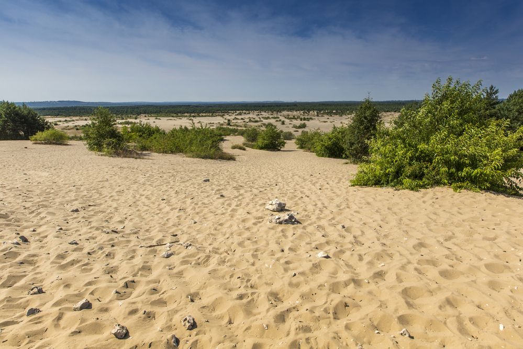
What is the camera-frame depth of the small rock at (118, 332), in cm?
249.4
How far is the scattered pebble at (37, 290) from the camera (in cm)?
304.3
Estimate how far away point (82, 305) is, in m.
2.840
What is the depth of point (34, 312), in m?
2.713
